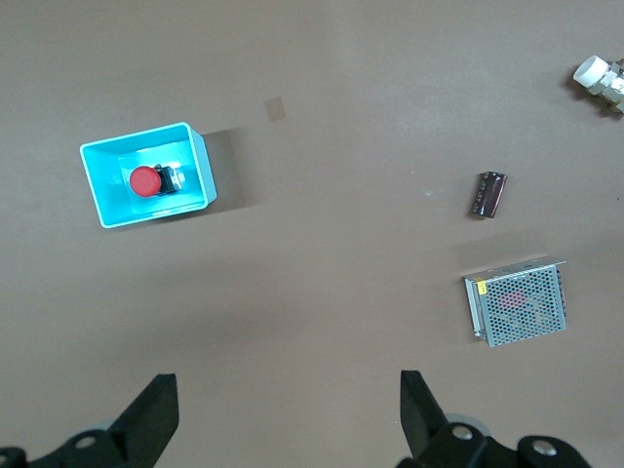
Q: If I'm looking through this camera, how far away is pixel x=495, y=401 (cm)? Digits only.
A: 58.5
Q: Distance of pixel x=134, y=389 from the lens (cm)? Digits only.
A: 59.6
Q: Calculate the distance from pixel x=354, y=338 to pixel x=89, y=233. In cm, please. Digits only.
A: 42.7
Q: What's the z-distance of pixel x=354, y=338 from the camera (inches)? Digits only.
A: 22.6
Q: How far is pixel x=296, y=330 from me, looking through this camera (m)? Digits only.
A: 0.575
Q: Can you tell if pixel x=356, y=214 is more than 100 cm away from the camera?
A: nope
